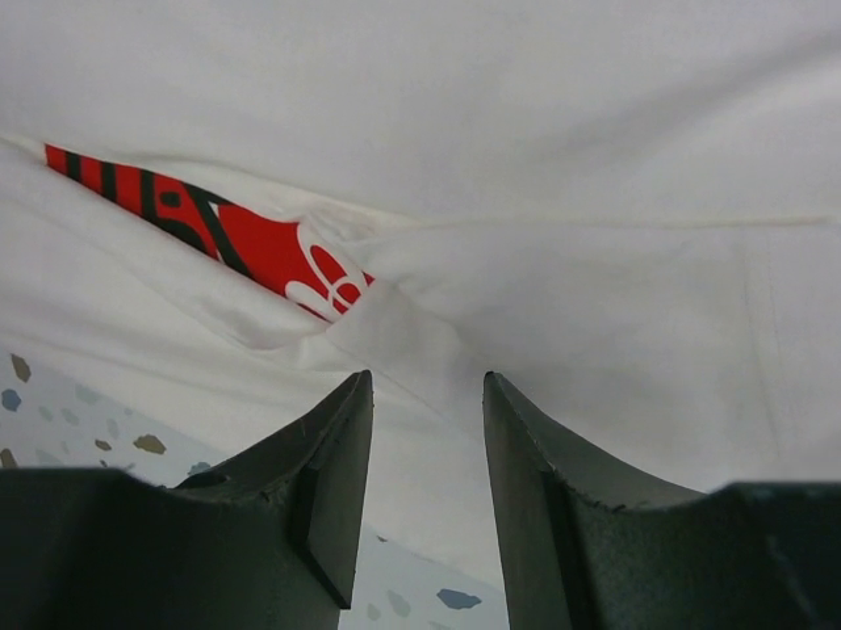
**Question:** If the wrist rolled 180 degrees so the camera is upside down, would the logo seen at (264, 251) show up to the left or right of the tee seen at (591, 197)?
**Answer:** Right.

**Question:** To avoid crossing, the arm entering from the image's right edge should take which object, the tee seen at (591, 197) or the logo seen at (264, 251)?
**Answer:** The tee.

